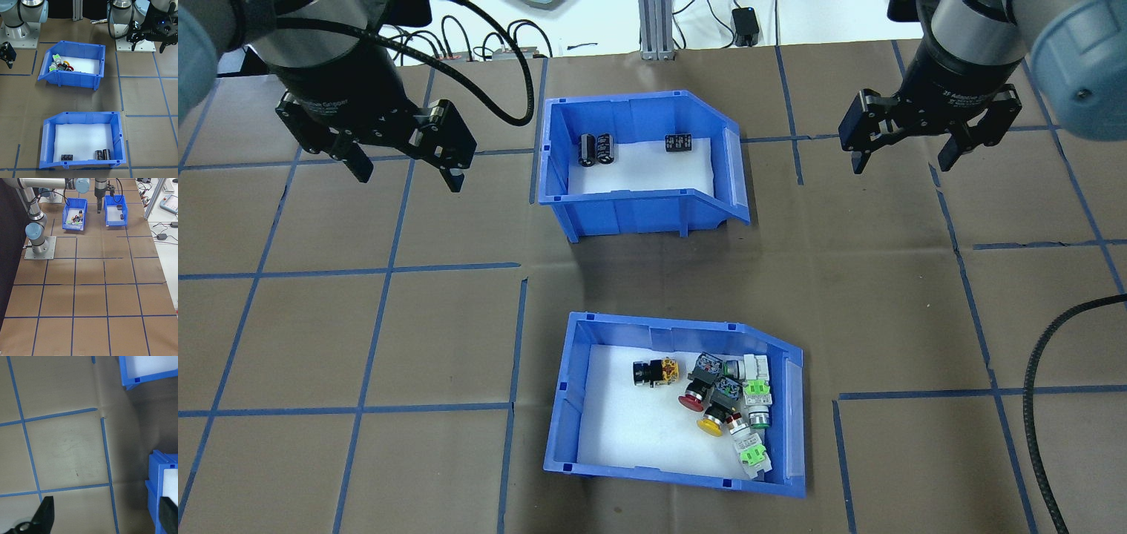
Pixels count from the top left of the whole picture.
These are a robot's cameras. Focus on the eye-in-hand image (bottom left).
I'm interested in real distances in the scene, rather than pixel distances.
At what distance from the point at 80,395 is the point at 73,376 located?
0.056 m

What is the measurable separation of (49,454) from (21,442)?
0.095m

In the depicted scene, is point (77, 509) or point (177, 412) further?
point (77, 509)

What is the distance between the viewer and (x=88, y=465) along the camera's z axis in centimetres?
54.2

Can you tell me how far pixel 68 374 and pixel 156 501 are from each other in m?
0.415

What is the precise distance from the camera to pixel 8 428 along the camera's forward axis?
1.784ft

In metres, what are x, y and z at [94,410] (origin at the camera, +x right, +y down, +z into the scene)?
(0.016, -0.103, 0.504)

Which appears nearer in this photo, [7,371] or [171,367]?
[171,367]

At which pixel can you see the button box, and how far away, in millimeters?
(154,486), 447 millimeters

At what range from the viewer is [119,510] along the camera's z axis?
56.3cm

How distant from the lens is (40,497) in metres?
0.585

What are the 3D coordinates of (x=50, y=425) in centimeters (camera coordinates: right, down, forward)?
(-11.8, -5.9, 52.8)

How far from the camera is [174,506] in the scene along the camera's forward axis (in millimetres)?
121

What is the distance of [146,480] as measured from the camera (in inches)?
20.71

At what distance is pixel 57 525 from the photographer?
60.2 centimetres

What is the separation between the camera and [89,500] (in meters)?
0.567

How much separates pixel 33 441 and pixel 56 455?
0.282 feet

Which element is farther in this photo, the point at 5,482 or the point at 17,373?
the point at 5,482
